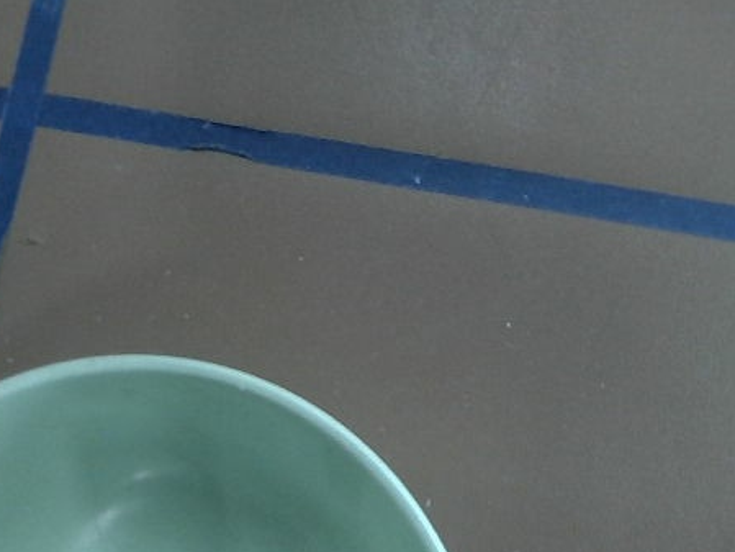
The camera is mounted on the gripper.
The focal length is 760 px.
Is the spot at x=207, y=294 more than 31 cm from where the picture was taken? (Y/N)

N

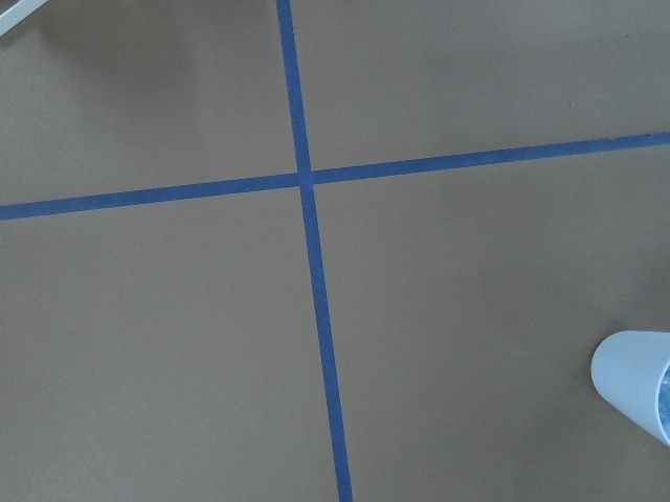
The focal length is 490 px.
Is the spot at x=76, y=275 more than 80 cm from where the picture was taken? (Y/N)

N

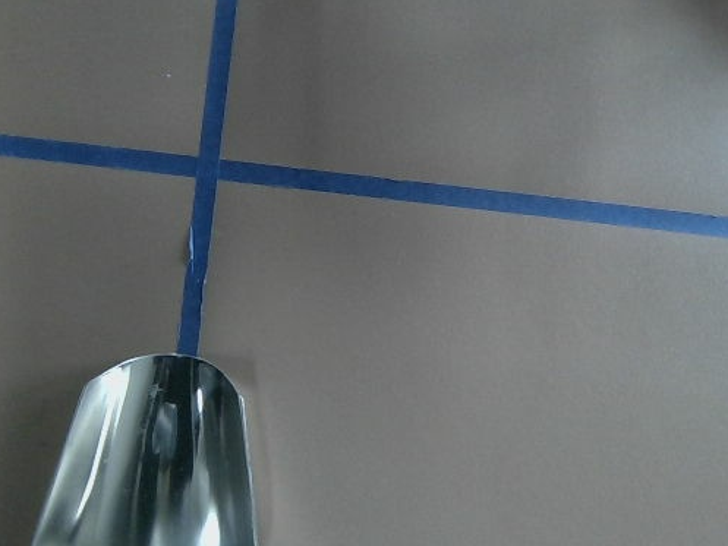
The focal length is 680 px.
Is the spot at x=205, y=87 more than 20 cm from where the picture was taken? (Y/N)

Y

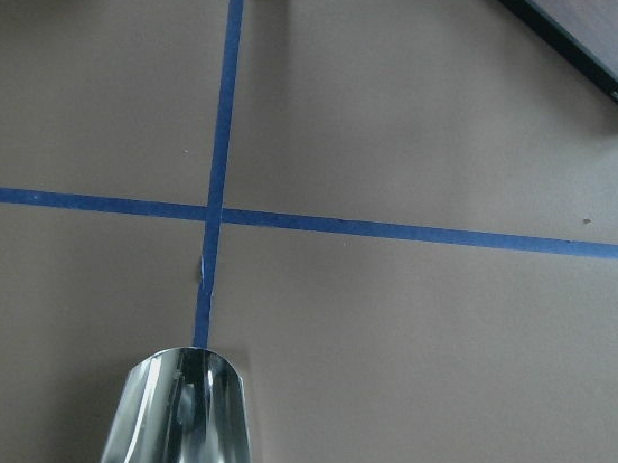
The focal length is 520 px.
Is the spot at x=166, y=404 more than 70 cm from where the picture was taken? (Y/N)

N

